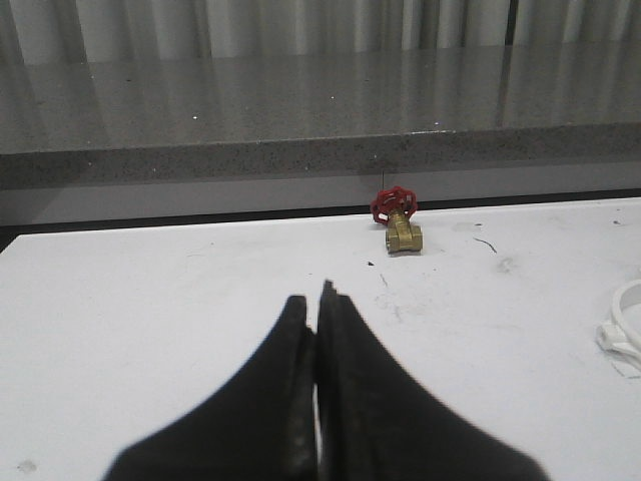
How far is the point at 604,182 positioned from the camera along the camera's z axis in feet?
1.939

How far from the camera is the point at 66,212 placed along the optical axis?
0.565 meters

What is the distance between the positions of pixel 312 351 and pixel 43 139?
567mm

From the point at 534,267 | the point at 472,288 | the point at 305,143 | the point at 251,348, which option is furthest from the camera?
the point at 305,143

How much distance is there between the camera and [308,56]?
109.9 centimetres

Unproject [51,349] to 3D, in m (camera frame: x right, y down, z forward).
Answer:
(-0.209, 0.101, 0.383)

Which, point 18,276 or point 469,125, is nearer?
point 18,276

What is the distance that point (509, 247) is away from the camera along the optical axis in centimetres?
50.3

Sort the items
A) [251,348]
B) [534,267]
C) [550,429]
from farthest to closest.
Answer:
[534,267] → [251,348] → [550,429]

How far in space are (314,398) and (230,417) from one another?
30 mm

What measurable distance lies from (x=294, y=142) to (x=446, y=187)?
188 millimetres

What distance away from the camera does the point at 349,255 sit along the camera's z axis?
500 mm

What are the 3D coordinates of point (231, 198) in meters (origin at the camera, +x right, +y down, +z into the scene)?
(-0.104, -0.022, 0.571)

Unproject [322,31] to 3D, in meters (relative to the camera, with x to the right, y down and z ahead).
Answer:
(0.001, -0.437, 1.156)

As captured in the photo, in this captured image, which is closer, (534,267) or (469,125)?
(534,267)

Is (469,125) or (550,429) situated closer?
(550,429)

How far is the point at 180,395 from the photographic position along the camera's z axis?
13.29 inches

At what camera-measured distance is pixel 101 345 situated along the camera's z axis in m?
0.387

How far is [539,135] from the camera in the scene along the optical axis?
55.3 cm

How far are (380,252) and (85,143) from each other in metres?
0.343

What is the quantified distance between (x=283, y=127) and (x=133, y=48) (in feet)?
2.292

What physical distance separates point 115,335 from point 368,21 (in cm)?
95.3

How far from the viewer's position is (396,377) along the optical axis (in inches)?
3.27
